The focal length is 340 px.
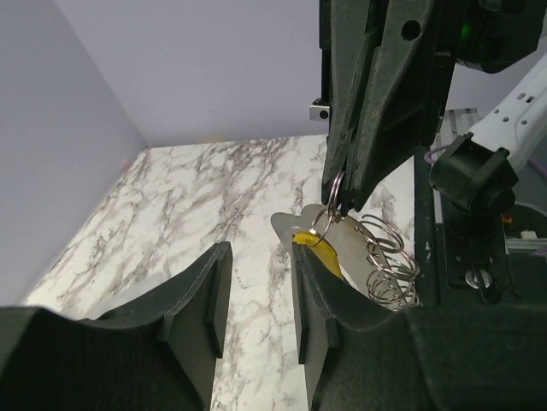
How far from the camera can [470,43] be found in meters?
0.240

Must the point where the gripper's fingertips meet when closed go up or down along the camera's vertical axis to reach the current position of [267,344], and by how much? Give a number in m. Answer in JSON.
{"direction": "down", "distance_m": 0.163}

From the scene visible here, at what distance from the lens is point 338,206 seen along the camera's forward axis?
0.482ft

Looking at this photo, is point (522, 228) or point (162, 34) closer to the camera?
point (522, 228)

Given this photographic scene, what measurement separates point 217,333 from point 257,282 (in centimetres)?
41.8

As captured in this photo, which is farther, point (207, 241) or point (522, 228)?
point (207, 241)

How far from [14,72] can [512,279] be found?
0.899 m

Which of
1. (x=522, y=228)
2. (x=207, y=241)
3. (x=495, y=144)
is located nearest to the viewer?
(x=495, y=144)

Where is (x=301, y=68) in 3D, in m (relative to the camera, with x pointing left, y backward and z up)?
(-0.052, -0.691, 0.293)

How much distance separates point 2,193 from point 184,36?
468 mm

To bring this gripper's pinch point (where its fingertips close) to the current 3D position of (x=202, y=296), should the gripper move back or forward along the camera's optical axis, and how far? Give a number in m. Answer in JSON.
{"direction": "back", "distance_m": 0.055}

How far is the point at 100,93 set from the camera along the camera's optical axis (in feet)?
2.659

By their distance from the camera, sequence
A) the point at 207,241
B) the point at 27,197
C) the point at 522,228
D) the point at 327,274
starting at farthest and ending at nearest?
the point at 27,197 > the point at 207,241 > the point at 522,228 > the point at 327,274

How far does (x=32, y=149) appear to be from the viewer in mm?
666

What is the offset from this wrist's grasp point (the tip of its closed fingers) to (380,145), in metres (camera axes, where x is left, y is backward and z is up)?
(-0.056, -0.008, 0.049)

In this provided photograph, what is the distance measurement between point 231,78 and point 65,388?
30.58 inches

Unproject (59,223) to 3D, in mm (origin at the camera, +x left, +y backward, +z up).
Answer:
(472, -722, -29)

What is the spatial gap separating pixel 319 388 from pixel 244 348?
413mm

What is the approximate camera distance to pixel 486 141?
15.11 inches

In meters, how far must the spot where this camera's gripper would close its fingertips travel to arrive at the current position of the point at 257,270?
0.400

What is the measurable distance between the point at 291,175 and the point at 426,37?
530mm

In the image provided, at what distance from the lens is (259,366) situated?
434 mm

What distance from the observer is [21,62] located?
2.117ft

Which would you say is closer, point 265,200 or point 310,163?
point 265,200

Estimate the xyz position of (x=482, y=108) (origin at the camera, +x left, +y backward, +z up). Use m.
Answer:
(-0.413, -0.664, 0.203)

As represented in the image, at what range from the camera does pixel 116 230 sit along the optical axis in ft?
2.342

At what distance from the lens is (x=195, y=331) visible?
0.086m
